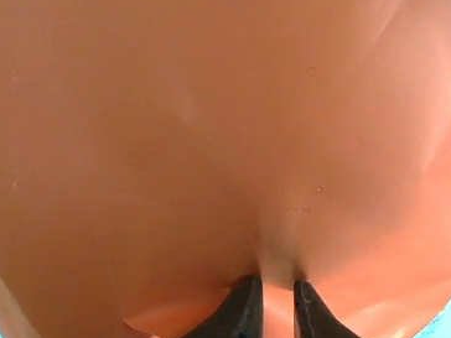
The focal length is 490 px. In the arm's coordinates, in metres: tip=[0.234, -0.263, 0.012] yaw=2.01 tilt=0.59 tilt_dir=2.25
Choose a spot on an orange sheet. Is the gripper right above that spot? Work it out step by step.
Orange sheet: pixel (140, 117)
Where the gripper would land: (271, 282)
Offset right in the image ≈ -0.028 m
Offset up in the image ≈ 0.066 m
Image right, in the arm's axes = (cos(yaw), sin(yaw)) = (cos(2.01), sin(2.01)) = (-0.425, 0.905)
Image up, in the arm's axes = (-sin(yaw), cos(yaw)) = (-0.905, -0.425)
Move = offset right × image right + offset up × image up = -0.028 × (-0.425, 0.905) + 0.066 × (-0.905, -0.425) = (-0.048, -0.053) m
Target = tip + move = (0.234, -0.263) + (-0.048, -0.053) = (0.186, -0.316) m
Length of the move = √((-0.048)² + (-0.053)²) = 0.072 m
Lined up (within 0.02 m)? 0.072 ≥ 0.02, so no
